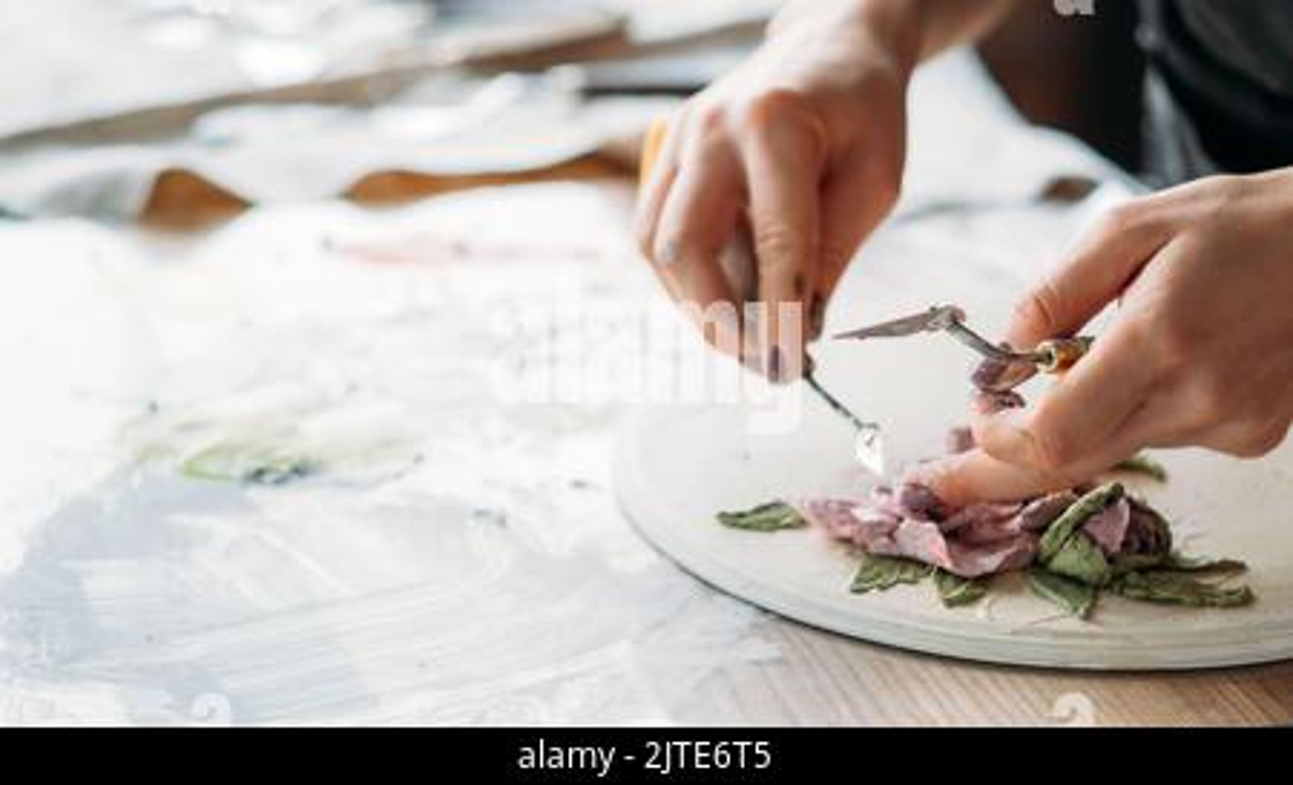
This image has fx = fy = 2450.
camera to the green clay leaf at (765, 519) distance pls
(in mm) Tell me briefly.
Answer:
About 714 millimetres.
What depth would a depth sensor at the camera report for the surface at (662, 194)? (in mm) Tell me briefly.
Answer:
I'd say 770 millimetres.
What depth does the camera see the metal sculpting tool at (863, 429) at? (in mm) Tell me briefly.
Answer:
Somewhere near 731 millimetres.
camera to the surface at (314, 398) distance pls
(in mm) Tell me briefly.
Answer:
Maybe 817 millimetres.
